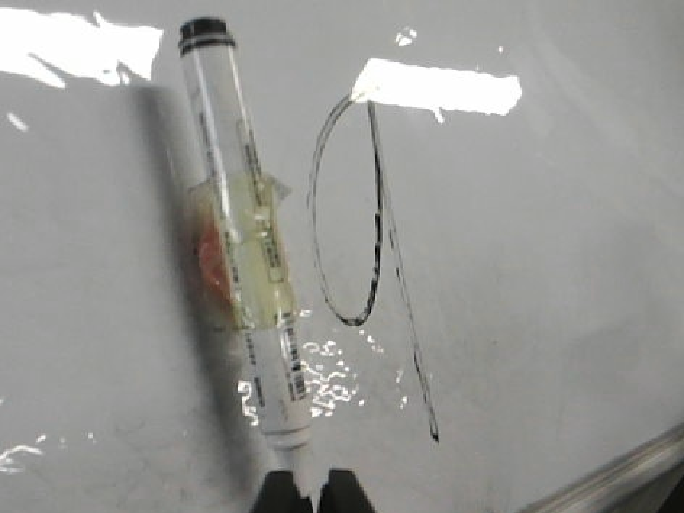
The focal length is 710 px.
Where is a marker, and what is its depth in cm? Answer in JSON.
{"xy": [241, 194], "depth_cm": 18.8}
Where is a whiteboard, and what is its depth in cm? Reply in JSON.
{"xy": [60, 460], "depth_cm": 17.1}
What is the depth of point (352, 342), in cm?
24.4
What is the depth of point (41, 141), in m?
0.180
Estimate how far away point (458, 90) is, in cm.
31.1
